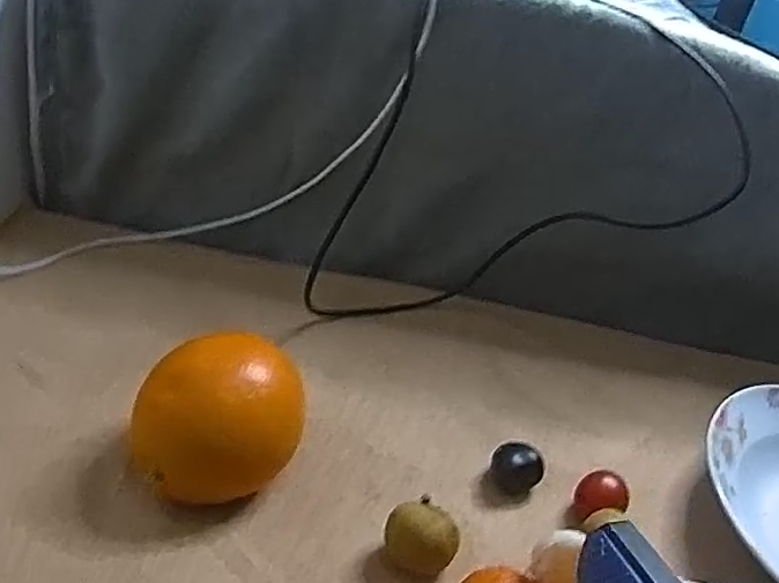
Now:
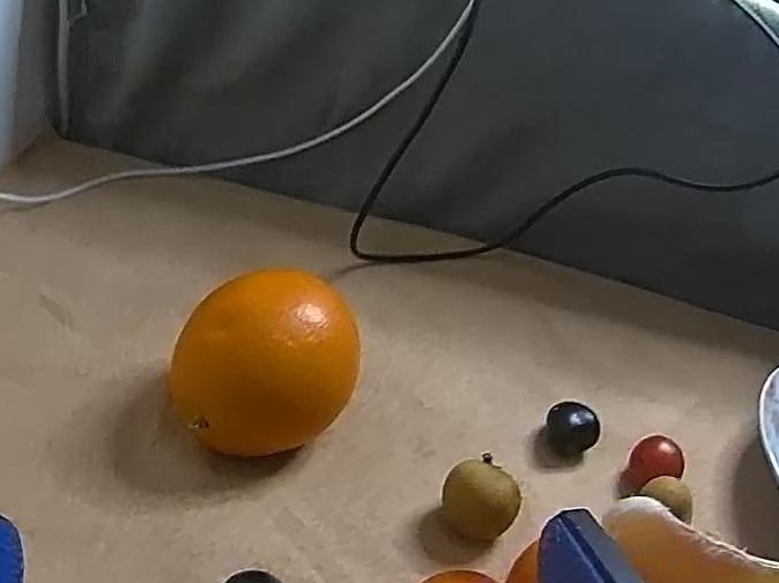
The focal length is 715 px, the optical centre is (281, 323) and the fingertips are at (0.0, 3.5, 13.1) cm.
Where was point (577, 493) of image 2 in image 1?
[523, 528]
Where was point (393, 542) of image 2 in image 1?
[339, 579]
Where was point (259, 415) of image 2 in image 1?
[209, 467]
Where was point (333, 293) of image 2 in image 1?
[279, 352]
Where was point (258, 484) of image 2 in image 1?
[213, 529]
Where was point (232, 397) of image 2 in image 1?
[183, 452]
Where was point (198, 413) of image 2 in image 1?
[154, 467]
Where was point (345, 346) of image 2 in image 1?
[287, 401]
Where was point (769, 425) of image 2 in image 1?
[718, 454]
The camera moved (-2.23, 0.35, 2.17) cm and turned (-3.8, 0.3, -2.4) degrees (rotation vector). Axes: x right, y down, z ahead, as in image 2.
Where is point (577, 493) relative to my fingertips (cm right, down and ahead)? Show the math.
In image 1: (523, 528)
Lens distortion: too large to triangulate
Estimated depth ~ 26.1 cm
Right of the camera ~ 11.7 cm
Down from the camera ~ 6.8 cm
Offset = (right, down, depth) - fingertips = (11.7, 6.8, 26.1) - (0.0, 3.5, 13.1) = (11.7, 3.3, 13.0) cm
Is that point where the fingertips would close? no
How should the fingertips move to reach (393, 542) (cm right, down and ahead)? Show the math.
In image 1: (339, 579)
Lens distortion: small
Corrected for the turn = (339, 579) rotated by (3.8, -0.3, 2.4) degrees = (324, 529)
Parallax in x = 324 - 393 = -69 px
Pixels from centre = 324 - 281 = 43 px
Depth = (focal length * move right - pixels from centre * move ahead) / parallax = (715 * (-2.23) - 43 * 2.17) / (-69) = (-1594.45 - 93.31) / (-69) = -1687.76 / (-69) = 24.5 cm
Right of the camera ~ 4.0 cm
Down from the camera ~ 7.9 cm
Offset = (right, down, depth) - fingertips = (4.0, 7.9, 24.5) - (0.0, 3.5, 13.1) = (4.0, 4.4, 11.4) cm
Is that point where the fingertips would close? no
